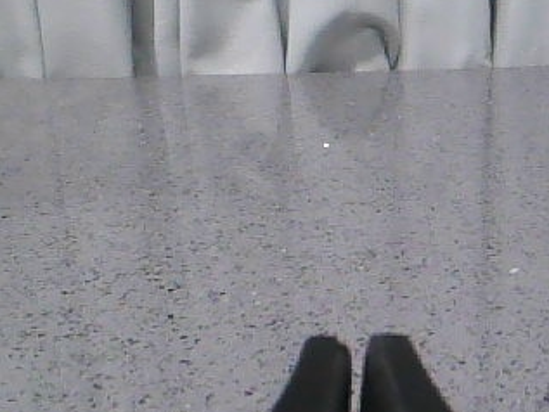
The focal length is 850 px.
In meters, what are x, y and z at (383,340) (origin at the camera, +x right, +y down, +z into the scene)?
(0.014, 0.017, 0.112)

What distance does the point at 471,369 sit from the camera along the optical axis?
301 millimetres

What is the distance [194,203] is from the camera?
17.95 inches

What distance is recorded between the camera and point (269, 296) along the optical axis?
14.05 inches

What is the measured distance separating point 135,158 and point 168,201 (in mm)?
77

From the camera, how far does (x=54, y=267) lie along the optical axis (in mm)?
394

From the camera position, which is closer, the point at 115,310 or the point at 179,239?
the point at 115,310

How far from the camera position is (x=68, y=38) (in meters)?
0.705

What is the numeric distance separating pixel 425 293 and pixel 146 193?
0.185 m

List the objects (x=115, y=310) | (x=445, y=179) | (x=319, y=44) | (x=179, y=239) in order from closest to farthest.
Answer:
(x=115, y=310) < (x=179, y=239) < (x=445, y=179) < (x=319, y=44)

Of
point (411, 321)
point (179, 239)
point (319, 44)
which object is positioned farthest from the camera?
point (319, 44)

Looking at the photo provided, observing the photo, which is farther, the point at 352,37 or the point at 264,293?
the point at 352,37

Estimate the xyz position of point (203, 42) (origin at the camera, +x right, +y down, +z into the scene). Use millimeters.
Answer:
(-59, -136, 713)

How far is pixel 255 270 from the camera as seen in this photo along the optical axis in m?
0.381

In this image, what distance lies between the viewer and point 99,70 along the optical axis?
28.18 inches

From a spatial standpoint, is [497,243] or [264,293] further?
[497,243]

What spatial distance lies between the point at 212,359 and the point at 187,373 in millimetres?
11

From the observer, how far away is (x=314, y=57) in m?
0.716

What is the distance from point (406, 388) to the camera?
97 mm

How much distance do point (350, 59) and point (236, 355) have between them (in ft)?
1.475

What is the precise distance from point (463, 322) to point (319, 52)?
1.392 feet

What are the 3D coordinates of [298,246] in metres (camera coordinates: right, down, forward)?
(0.011, 0.019, 0.401)

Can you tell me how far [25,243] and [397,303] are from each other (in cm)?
18.3
